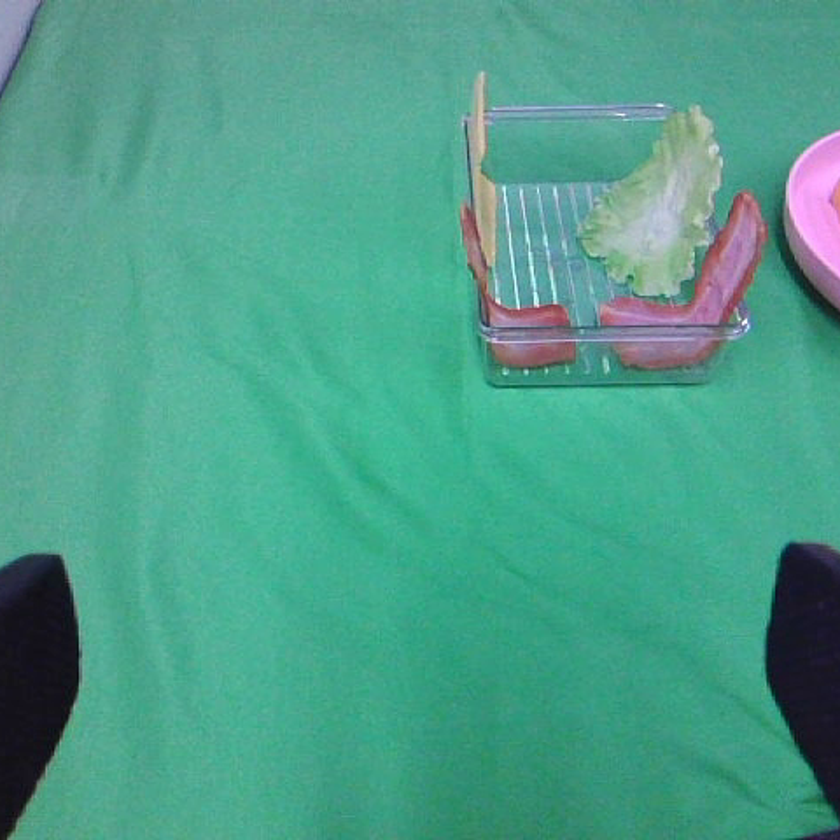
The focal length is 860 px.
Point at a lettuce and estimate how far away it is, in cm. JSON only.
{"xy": [648, 223], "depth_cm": 52.3}
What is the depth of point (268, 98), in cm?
63.3
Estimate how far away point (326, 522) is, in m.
0.408
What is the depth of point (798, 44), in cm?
68.0
